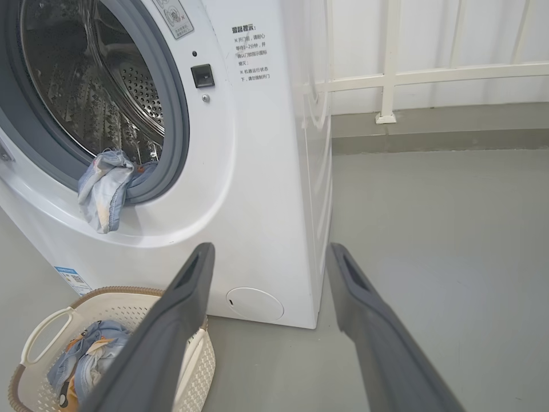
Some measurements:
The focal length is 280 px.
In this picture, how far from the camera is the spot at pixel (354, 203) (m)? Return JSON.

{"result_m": 0.781}

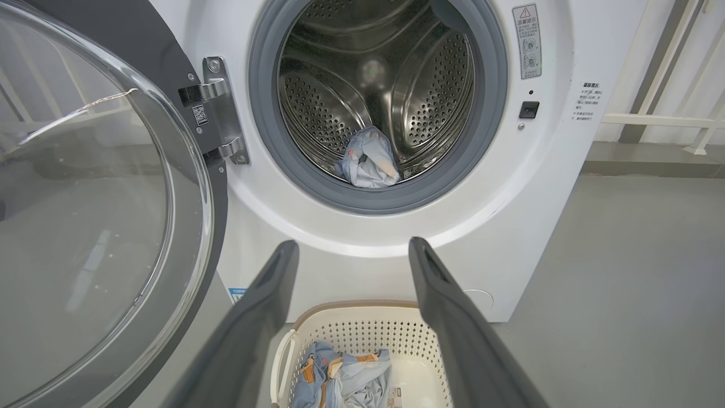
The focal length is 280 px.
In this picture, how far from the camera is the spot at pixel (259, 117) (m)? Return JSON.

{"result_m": 0.358}

